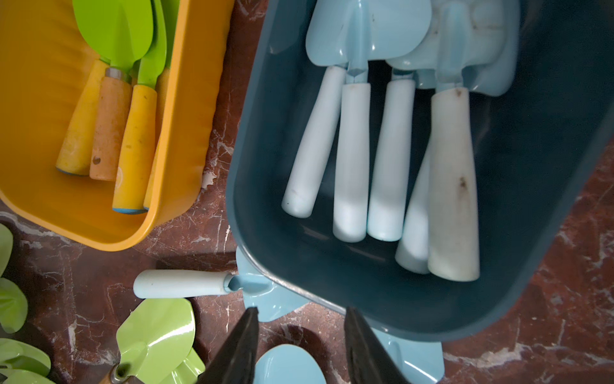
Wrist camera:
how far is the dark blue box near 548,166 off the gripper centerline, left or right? right 123 mm
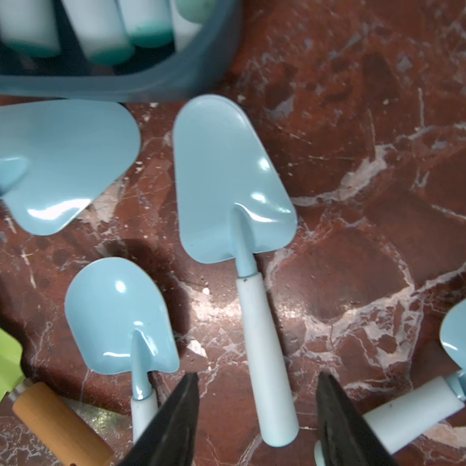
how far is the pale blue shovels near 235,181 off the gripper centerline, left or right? left 15 mm
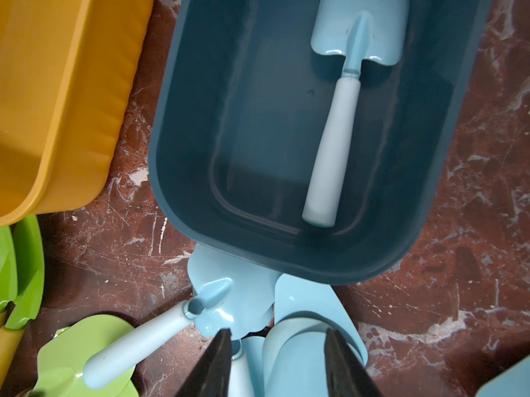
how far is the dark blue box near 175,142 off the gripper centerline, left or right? left 70 mm
